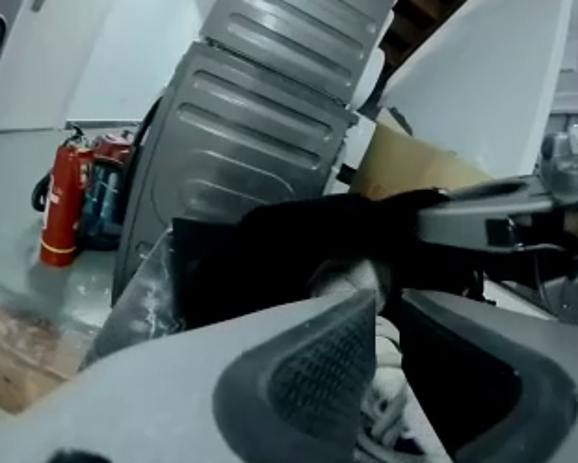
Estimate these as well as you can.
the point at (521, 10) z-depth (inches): 34.6
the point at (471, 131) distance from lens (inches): 47.3
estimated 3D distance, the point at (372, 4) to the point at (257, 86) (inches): 17.4
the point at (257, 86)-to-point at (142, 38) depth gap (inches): 83.4
